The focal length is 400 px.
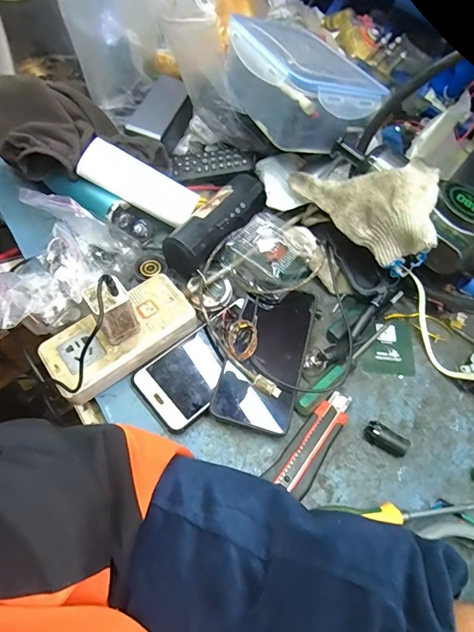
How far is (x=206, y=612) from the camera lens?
0.736 ft

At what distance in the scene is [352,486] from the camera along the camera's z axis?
1.192ft

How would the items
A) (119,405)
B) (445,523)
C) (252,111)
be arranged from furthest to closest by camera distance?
(252,111) → (119,405) → (445,523)

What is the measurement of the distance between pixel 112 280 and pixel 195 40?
294 millimetres

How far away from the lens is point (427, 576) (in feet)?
0.696

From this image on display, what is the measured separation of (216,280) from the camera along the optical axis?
45.1cm

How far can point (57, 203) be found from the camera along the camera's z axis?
388 mm

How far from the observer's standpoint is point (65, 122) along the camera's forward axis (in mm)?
464

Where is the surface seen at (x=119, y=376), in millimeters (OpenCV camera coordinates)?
(-117, 60, 398)

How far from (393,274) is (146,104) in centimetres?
37.7

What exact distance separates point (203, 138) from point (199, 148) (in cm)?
1.5

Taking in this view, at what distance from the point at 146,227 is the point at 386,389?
13.16 inches

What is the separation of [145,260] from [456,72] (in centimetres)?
51.8

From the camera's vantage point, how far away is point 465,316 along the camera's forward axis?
462 millimetres

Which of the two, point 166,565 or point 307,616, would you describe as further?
point 166,565

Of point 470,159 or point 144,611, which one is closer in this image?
point 144,611

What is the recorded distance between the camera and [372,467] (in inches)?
14.67

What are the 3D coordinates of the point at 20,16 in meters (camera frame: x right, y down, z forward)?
(-0.306, -0.424, 0.567)

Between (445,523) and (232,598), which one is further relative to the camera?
(445,523)

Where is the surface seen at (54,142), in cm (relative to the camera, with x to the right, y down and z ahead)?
(-20.8, -19.7, 45.6)

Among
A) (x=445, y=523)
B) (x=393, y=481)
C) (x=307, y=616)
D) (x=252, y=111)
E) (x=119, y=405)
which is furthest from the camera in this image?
(x=252, y=111)

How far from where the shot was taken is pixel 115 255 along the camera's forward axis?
1.468ft

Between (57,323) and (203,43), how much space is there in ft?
1.120
